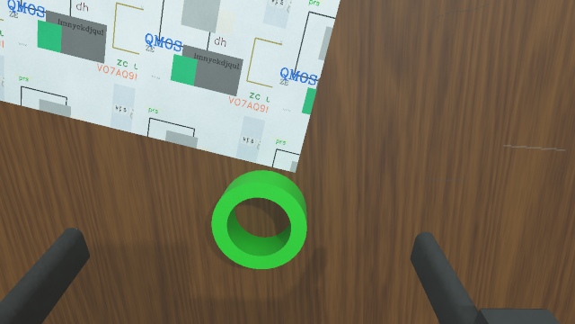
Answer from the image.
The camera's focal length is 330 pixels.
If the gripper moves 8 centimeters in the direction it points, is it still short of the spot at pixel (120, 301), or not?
No

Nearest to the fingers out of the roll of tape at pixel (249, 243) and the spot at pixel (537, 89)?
roll of tape

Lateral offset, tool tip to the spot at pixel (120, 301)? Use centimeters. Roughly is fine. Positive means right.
-9

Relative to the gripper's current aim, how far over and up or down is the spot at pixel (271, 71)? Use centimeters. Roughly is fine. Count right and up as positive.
(+1, +4)

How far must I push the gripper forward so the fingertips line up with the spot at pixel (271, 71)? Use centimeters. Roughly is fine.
8

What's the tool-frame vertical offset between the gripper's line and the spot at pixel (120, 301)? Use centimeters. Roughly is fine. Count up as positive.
-9

